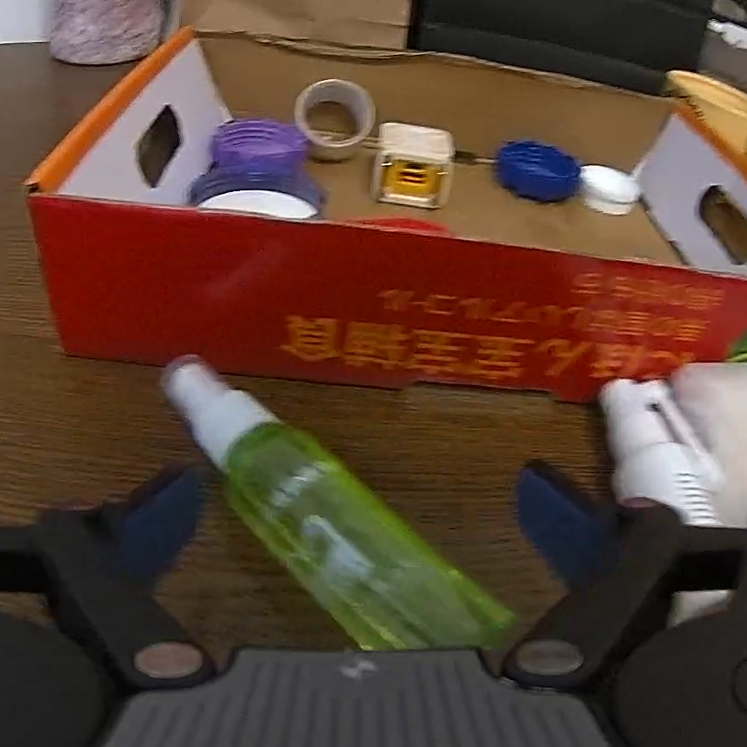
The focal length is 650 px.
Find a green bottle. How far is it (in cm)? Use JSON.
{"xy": [372, 573], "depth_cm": 15.0}
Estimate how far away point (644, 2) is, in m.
0.47
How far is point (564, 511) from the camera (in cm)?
11.6
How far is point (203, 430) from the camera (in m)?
0.19
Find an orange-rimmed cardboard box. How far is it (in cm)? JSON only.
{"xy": [561, 298], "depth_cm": 21.0}
